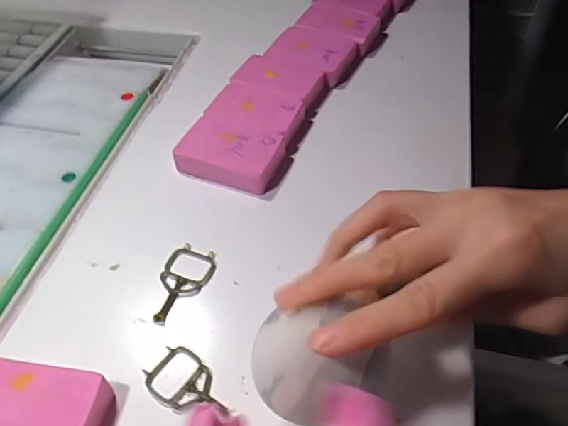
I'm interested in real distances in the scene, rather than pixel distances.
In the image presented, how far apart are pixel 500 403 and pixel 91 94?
391mm

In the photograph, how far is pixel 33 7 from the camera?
1.768 feet

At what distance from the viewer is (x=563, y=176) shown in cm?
87.9

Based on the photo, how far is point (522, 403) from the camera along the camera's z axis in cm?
32.6

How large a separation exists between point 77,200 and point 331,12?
0.957 feet

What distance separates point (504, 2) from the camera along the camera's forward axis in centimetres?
70.1

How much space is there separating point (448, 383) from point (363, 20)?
1.093 feet

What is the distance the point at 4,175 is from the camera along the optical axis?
35.3 cm

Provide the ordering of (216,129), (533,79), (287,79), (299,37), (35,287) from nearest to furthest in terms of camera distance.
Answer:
(35,287)
(216,129)
(287,79)
(299,37)
(533,79)

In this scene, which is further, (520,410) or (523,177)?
(523,177)

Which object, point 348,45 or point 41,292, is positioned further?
point 348,45

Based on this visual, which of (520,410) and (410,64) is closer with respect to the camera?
(520,410)

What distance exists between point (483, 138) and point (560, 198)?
707 mm

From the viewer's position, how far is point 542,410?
323 mm

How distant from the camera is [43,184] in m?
0.346

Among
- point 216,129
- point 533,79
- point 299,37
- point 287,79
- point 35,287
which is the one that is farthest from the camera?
point 533,79

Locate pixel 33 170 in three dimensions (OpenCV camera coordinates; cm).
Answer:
(-18.3, -3.1, 35.6)

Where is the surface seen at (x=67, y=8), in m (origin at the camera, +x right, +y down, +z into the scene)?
(-0.242, -0.229, 0.544)

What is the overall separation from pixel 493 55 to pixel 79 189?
2.221ft

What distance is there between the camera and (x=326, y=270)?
8.22 inches

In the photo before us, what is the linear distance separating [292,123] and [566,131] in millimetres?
694

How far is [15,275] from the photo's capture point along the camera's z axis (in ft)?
0.970

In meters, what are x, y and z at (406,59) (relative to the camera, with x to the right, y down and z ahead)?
(0.112, -0.141, 0.454)
